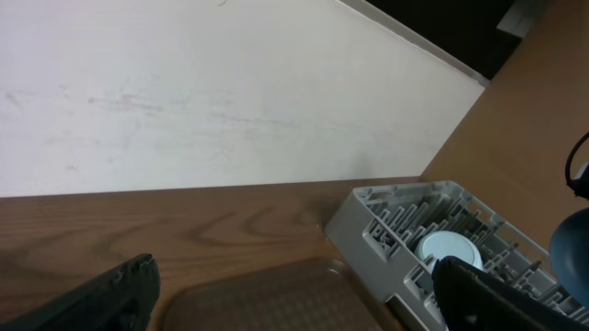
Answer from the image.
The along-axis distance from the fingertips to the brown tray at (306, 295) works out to 23 cm.
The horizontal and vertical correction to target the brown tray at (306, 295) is 1 cm to the right and 28 cm down.
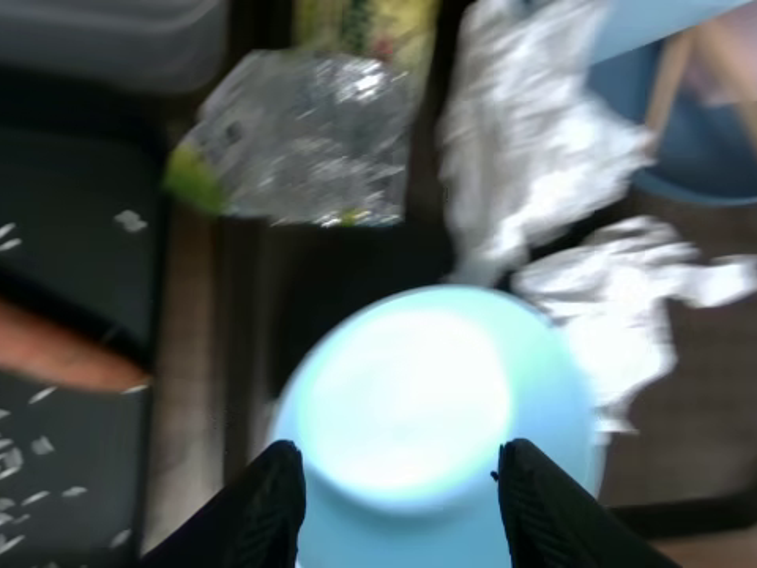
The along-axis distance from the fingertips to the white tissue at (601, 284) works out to 11 cm.
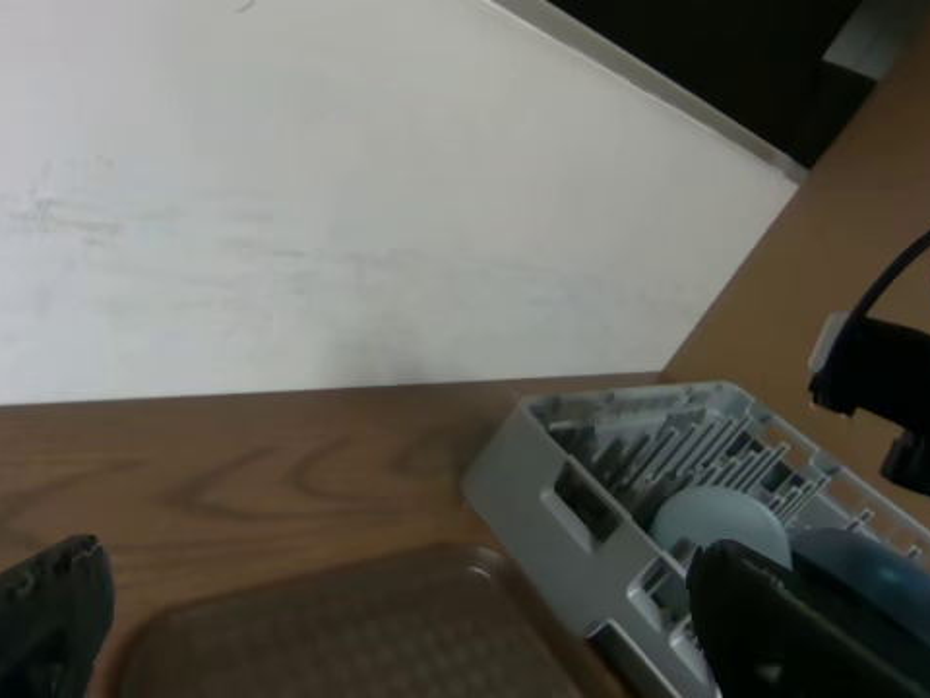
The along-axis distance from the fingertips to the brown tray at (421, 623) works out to 23 cm.
